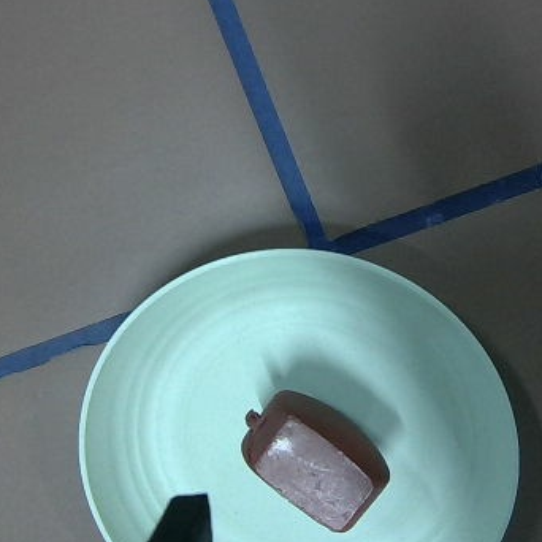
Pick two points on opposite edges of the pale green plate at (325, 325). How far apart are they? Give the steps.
True size ≈ 19.6 cm
Opposite edges: (80, 438), (515, 438)
Size in the image = 515 − 80 = 435 px
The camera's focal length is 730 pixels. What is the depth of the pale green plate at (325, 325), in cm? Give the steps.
Depth = focal length × true size / size in the image = 730 × 19.6 / 435 = 32.9 cm
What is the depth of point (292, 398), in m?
0.32
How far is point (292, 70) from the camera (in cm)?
32.2
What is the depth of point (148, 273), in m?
0.34
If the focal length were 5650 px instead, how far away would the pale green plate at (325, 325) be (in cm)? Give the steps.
Depth = focal length × true size / size in the image = 5650 × 19.6 / 435 = 254.6 cm
